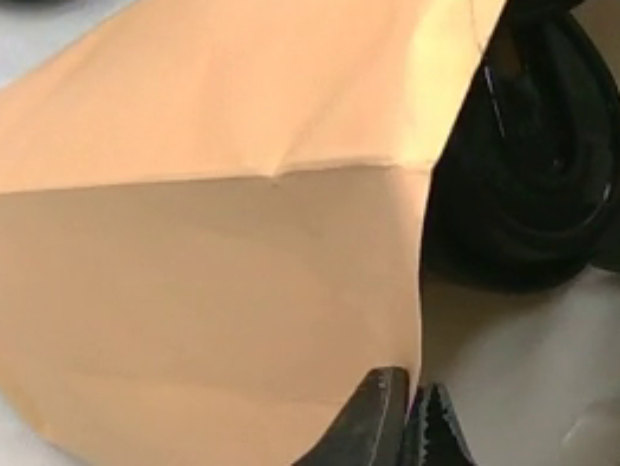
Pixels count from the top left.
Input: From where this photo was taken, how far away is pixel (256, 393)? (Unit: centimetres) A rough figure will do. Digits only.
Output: 18
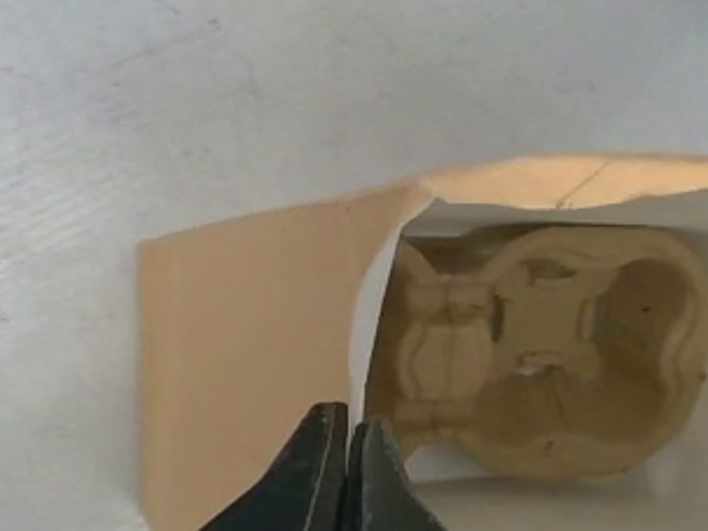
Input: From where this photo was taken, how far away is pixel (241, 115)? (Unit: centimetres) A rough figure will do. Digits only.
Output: 40
